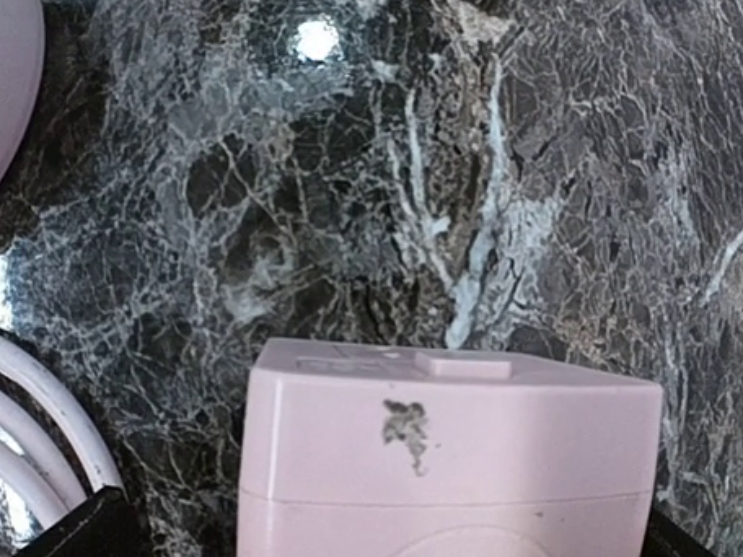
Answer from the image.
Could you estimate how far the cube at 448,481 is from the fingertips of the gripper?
approximately 1.5 in
